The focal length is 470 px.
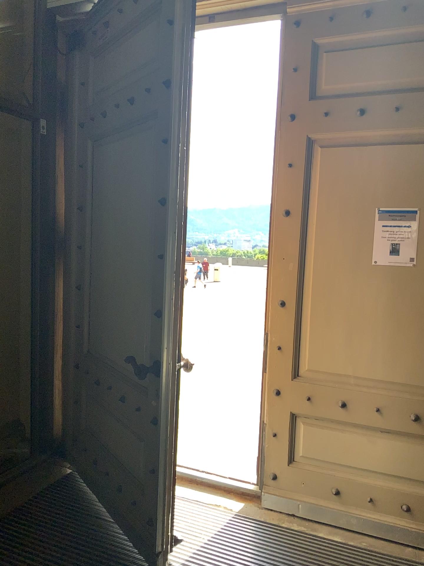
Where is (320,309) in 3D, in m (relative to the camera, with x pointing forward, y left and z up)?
(2.64, -0.61, -0.18)

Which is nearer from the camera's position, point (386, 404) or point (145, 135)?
point (145, 135)

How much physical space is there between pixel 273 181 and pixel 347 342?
99cm

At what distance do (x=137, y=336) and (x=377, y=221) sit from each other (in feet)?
4.59

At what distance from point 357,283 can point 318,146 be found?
0.78m

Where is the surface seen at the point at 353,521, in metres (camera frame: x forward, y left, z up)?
(2.60, -0.78, -1.35)

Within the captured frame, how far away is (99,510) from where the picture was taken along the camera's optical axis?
106 inches

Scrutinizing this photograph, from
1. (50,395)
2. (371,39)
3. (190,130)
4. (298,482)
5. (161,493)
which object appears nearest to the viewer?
(190,130)

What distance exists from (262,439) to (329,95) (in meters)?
1.99

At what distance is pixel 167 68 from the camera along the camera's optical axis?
7.15 feet

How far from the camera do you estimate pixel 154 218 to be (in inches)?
89.1

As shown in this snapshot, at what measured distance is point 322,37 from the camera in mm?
2545

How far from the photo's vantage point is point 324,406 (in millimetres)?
2654

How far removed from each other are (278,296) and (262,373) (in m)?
0.46

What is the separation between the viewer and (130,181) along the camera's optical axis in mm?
2488

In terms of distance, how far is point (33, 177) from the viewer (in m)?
3.17

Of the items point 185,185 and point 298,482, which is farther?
point 298,482

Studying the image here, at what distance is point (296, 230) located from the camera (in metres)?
2.67

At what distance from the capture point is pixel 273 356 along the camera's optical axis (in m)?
2.73

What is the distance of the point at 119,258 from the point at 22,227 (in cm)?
102

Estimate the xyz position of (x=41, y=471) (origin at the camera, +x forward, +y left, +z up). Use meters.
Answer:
(3.07, 1.10, -1.26)

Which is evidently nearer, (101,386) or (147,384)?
(147,384)

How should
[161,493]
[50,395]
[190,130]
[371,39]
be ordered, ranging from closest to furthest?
1. [190,130]
2. [161,493]
3. [371,39]
4. [50,395]
